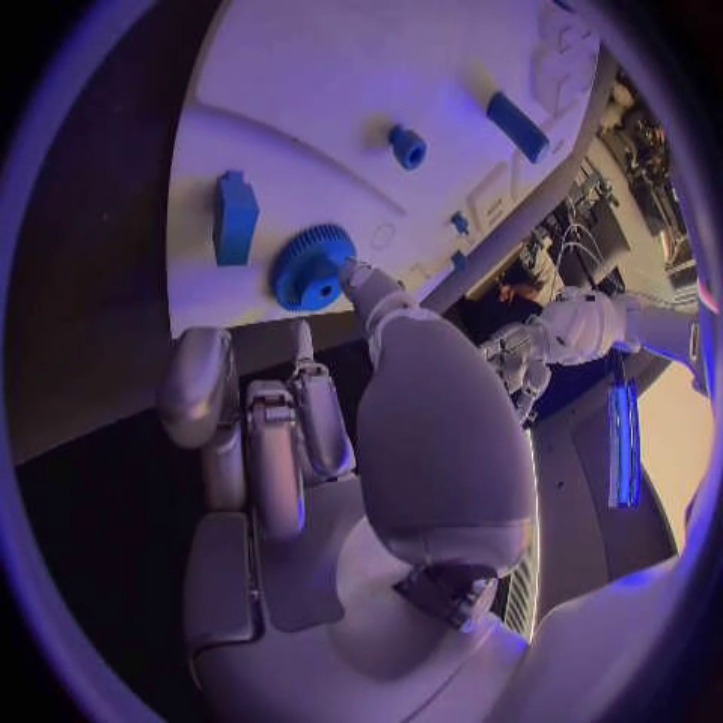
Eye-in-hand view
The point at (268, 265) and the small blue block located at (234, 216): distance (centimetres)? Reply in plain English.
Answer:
Measured in 3D, the distance from the point at (268, 265) to the small blue block located at (234, 216) is 5.9 cm.
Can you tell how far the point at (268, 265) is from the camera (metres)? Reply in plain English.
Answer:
The distance between the lens and the point at (268, 265) is 0.109 m.
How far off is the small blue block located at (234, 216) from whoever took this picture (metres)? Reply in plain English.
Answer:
The z-distance from the camera to the small blue block located at (234, 216) is 0.052 m.
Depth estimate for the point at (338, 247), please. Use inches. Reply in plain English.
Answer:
Relative to the camera, the point at (338, 247) sits at a depth of 4.6 in.
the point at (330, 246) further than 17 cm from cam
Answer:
Nope
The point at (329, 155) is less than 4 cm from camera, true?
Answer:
Nope
